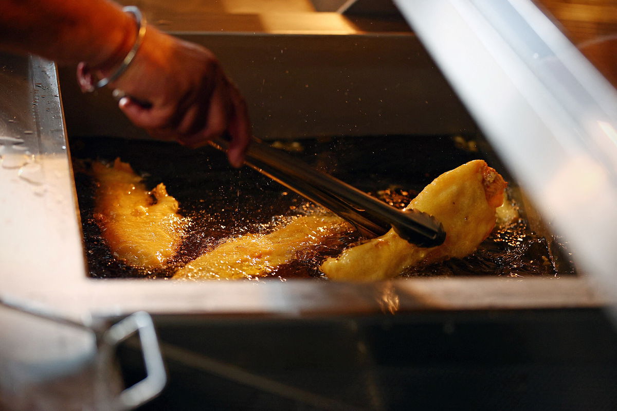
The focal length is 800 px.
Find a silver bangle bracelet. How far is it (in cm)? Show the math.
Location: (132, 50)
Edges: (104, 86), (142, 14)
Apparent size = sqrt((142 - 104)^2 + (86 - 14)^2) = 81 px
Real size: about 5.7 cm
Distance from the camera = focal length * real size / apparent size = 800 * 5.7 / 81 = 56.3 cm
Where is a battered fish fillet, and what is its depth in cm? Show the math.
Location: (443, 202)
Edges: (330, 278), (504, 182)
Apparent size = sqrt((504 - 330)^2 + (278 - 182)^2) = 199 px
Real size: about 18.8 cm
Distance from the camera = focal length * real size / apparent size = 800 * 18.8 / 199 = 75.6 cm
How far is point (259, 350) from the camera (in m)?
0.50
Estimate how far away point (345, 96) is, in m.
0.92
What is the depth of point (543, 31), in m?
0.63
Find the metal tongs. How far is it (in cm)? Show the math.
Location: (341, 197)
Edges: (213, 140), (441, 242)
Apparent size = sqrt((441 - 213)^2 + (242 - 140)^2) = 250 px
Real size: about 20.0 cm
Distance from the camera = focal length * real size / apparent size = 800 * 20.0 / 250 = 64.0 cm
